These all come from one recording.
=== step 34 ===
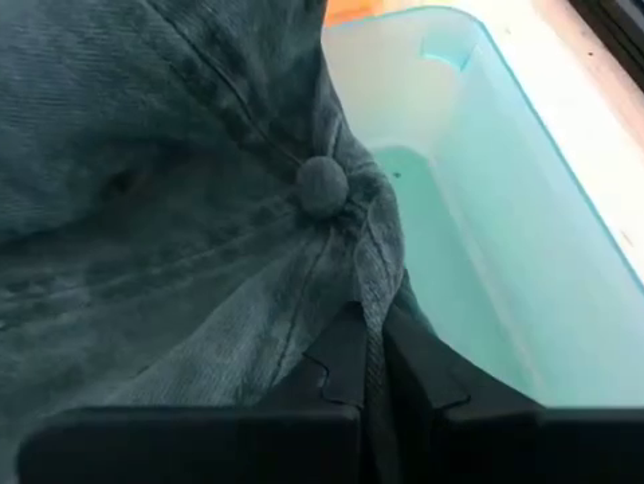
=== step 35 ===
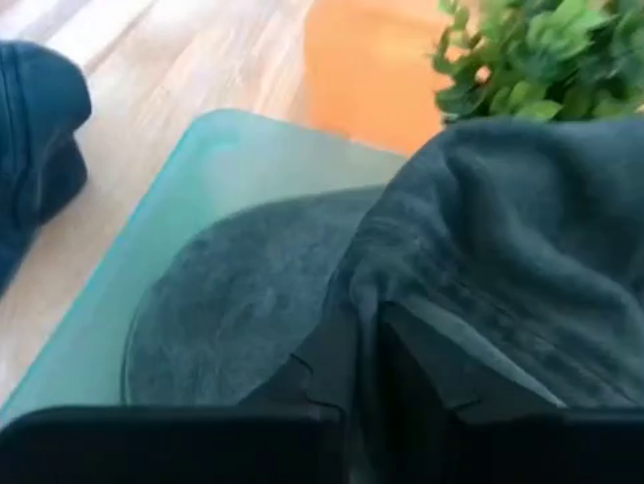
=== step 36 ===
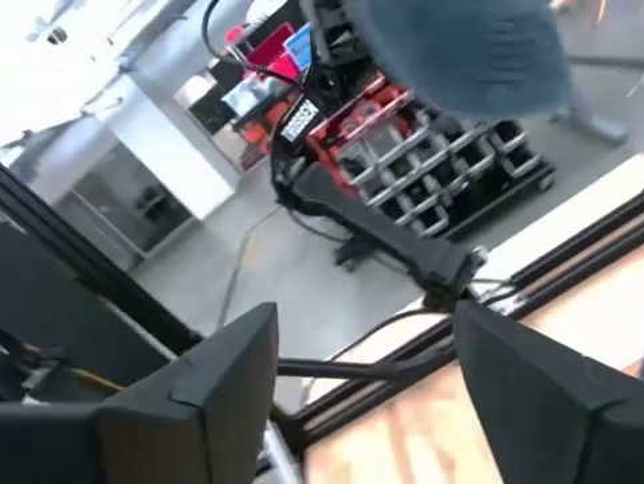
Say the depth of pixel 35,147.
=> About 493.6 cm.
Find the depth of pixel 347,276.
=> About 297.3 cm.
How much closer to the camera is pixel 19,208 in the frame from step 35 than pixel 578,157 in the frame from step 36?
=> 212.9 cm.
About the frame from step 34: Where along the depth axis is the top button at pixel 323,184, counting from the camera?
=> About 10.8 cm.
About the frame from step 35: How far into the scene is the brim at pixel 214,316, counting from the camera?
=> About 13.9 cm.
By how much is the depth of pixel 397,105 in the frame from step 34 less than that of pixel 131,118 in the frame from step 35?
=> 9.1 cm.
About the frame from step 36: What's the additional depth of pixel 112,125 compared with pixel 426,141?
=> About 291.2 cm.
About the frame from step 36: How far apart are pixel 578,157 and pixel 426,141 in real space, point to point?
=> About 84.5 cm.
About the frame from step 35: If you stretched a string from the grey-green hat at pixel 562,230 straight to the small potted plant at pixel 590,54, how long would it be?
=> About 8.1 cm.
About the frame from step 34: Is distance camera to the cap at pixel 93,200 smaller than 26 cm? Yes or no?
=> Yes.
